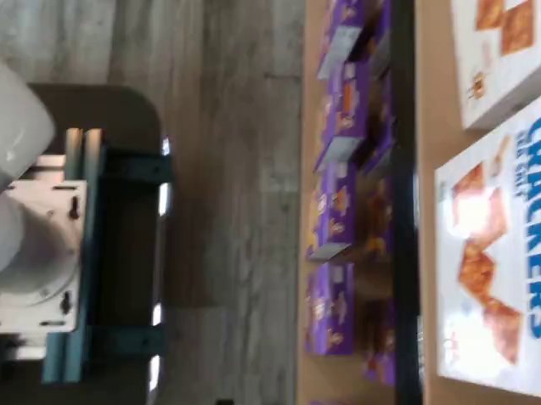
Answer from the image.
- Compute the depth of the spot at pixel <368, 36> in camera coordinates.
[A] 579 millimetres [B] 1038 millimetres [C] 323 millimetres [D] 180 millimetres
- B
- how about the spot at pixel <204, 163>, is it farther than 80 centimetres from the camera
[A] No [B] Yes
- B
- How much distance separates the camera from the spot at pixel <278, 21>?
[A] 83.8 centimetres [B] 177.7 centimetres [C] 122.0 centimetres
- C
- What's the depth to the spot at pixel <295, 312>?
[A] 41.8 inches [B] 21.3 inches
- A
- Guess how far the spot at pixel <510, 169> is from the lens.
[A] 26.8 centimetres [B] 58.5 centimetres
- A
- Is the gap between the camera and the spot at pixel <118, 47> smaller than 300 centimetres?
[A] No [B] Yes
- B
